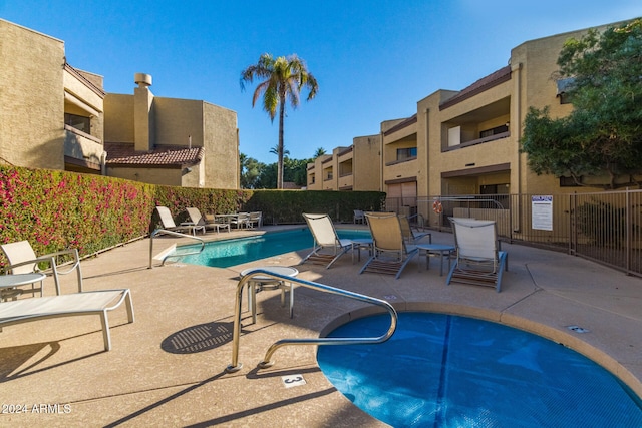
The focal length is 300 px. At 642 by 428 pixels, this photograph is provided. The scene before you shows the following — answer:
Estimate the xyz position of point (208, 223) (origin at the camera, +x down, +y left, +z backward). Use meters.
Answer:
(0.44, 5.47, -14.47)

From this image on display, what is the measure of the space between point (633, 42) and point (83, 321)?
14.1 m

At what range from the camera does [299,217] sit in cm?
1977

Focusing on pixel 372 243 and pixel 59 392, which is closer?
pixel 59 392

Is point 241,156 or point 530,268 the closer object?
point 530,268

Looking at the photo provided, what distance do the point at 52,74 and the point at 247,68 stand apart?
1136 cm

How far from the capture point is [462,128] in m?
17.6

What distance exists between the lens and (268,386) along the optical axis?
2309mm

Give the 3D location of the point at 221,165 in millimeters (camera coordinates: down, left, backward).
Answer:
(-3694, 7658, -22891)

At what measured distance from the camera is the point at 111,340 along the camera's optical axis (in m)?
3.07

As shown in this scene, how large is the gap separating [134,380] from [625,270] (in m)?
8.46

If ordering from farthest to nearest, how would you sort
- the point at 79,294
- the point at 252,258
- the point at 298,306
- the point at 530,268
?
the point at 252,258
the point at 530,268
the point at 298,306
the point at 79,294

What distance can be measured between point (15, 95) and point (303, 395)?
52.4 feet

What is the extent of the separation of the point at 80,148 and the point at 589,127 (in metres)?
20.4

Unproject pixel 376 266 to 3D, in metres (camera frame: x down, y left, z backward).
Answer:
(1.09, -1.16, -6.23)

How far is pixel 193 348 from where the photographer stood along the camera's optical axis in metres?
2.90

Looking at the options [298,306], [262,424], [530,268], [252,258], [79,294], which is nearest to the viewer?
[262,424]

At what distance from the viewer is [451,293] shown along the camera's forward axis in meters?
4.77

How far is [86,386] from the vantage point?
2299 millimetres

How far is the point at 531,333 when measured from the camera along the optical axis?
3615 millimetres

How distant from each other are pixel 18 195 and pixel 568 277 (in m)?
10.3

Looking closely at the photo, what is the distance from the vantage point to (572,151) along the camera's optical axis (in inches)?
382

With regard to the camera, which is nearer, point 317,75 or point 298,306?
point 298,306
